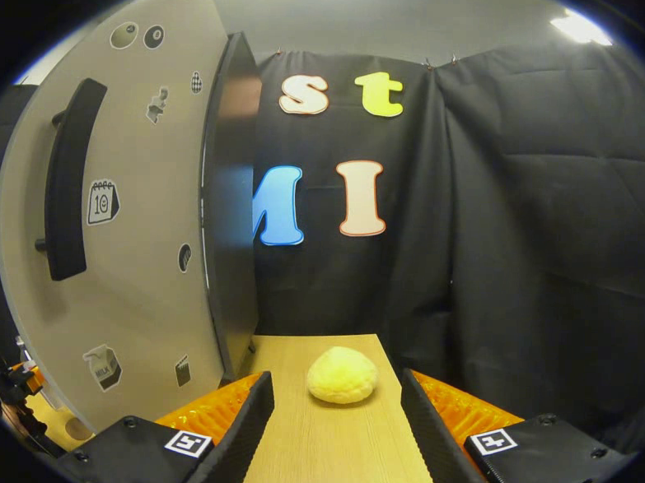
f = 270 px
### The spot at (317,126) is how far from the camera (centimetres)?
83.3 cm

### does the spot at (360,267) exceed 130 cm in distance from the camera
no

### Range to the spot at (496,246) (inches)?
24.9 in

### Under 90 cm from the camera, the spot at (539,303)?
yes

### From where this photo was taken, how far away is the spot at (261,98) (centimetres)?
80.7 cm

